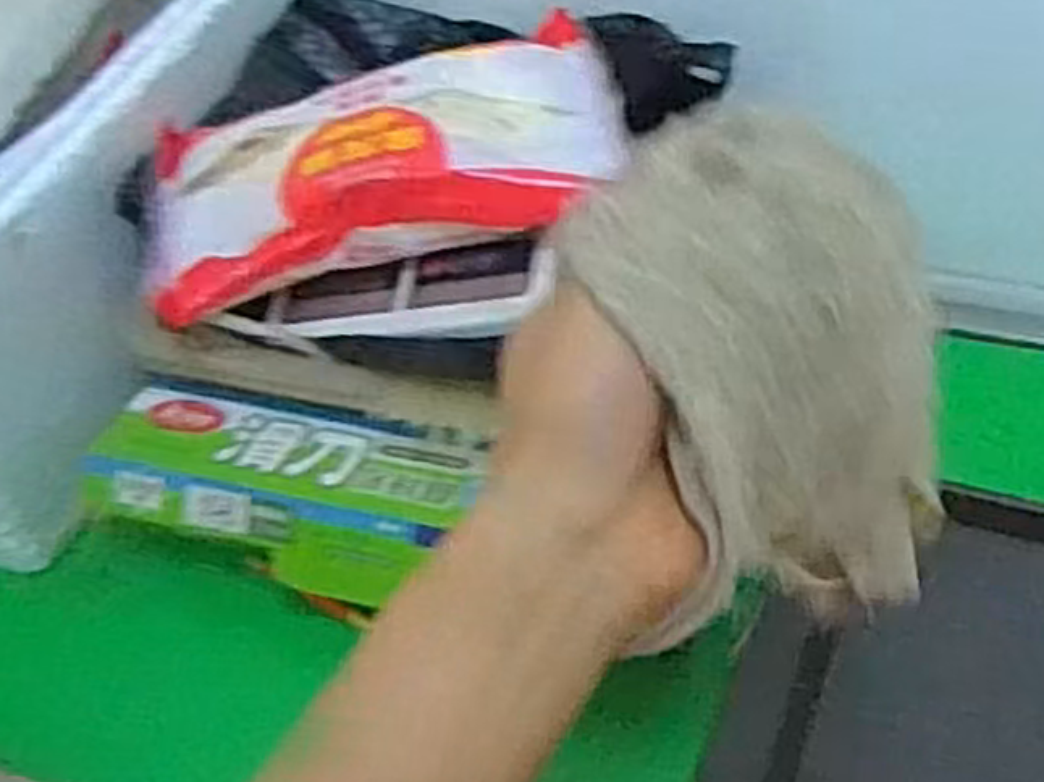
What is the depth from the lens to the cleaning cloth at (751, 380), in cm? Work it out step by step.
Edge pixels: (718, 106), (822, 615)
True size across the view ≈ 16.3 cm
Size in the image = √((822 - 718)² + (615 - 106)²) = 520 px
Focal length ≈ 1260 px
Depth = focal length × true size / size in the image = 1260 × 16.3 / 520 = 39.5 cm
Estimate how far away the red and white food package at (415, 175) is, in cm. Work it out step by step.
Edge pixels: (146, 290), (627, 142)
True size across the view ≈ 26.5 cm
Size in the image = √((627 - 146)² + (290 - 142)²) = 503 px
Depth = focal length × true size / size in the image = 1260 × 26.5 / 503 = 66.4 cm
